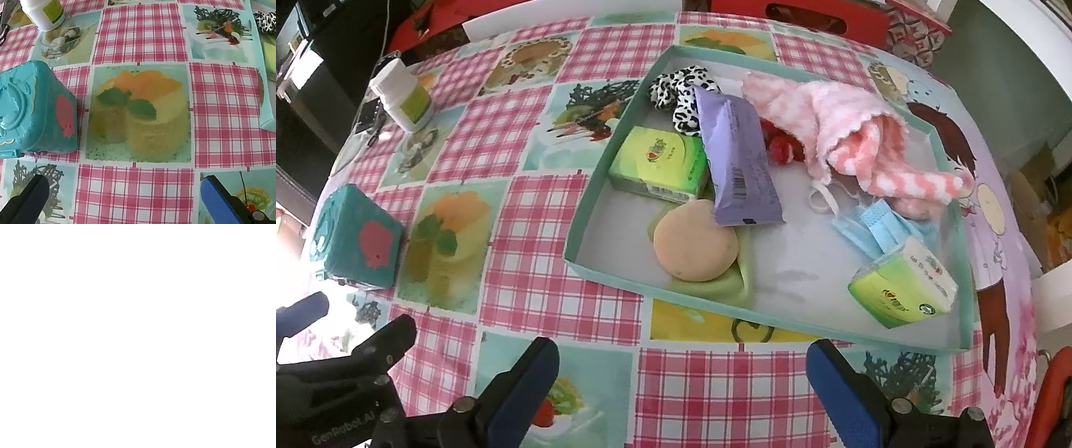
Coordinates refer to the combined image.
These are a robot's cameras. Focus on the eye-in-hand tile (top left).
1. If you measured from the camera, how much farther would the white pill bottle at pixel <39, 3> be than the teal box at pixel <25, 107>? Use m.
0.093 metres
2. What's the camera depth reading for the shallow teal tray at pixel <262, 86>? Use m.
0.169 metres
3. Range to pixel <217, 29>? Use m.
0.231 metres
4. Give the depth of pixel <218, 209> relative to the camera. Use m.
0.081 metres
5. Depth difference? pixel <259, 5> vs. pixel <260, 123>. Use m.
0.056 metres
6. For this image, determine the depth of pixel <153, 199>. Use m.
0.164 metres
7. From the camera's point of view, is pixel <192, 76> more than 0.3 metres away?
no
8. Give me the depth of pixel <4, 86>. Use m.
0.131 metres
